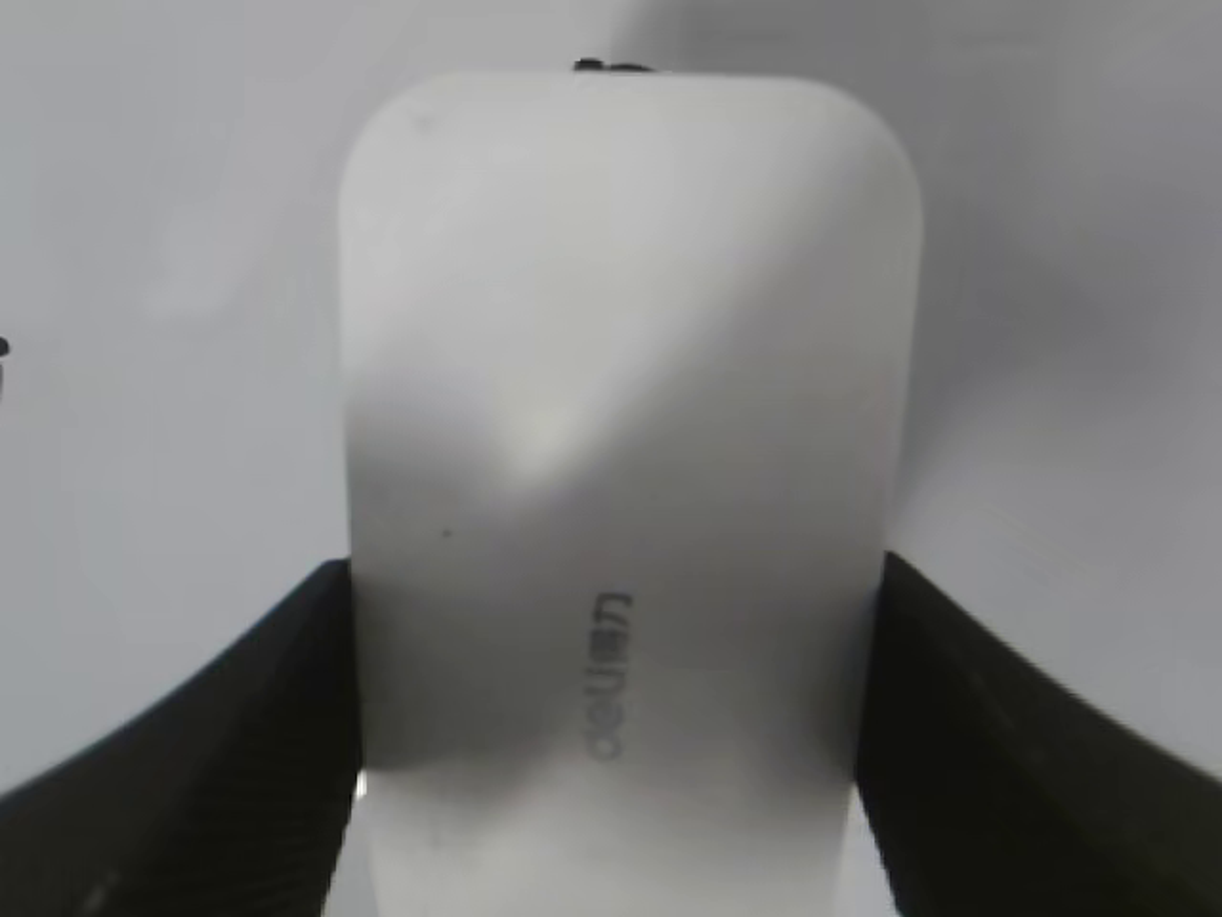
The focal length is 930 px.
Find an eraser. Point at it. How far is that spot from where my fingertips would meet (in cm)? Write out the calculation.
Where the fingertips would meet: at (606, 620), depth ≈ 12.1 cm
Eraser: at (623, 423), depth ≈ 10.0 cm
Ahead = object depth − fingertip depth = 10.0 − 12.1 = -2.1 cm
Right of the fingertips ≈ 0.2 cm
Down from the fingertips ≈ -2.6 cm
Distance = √(ahead² + right² + down²) = √((-2.1)² + 0.2² + (-2.6)²) = 3.3 cm
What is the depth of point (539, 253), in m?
0.097
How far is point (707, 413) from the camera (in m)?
0.100
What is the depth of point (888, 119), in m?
0.183
